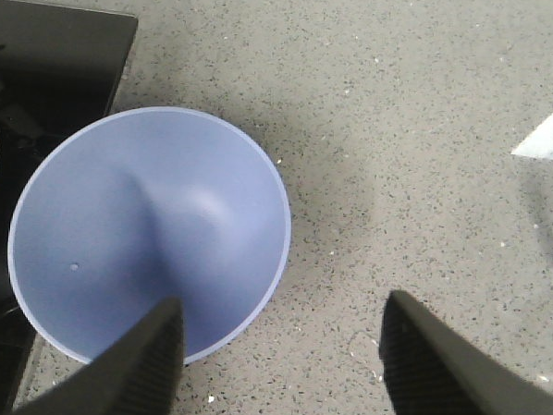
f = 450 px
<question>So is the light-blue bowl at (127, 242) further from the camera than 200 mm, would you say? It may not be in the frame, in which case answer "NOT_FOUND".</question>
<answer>Yes</answer>
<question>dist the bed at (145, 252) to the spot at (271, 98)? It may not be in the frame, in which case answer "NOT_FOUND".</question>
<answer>NOT_FOUND</answer>
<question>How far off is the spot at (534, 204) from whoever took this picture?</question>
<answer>333 mm</answer>
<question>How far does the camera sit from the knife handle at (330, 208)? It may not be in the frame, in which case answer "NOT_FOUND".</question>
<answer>NOT_FOUND</answer>
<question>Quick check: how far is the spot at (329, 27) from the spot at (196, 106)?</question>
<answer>136 mm</answer>
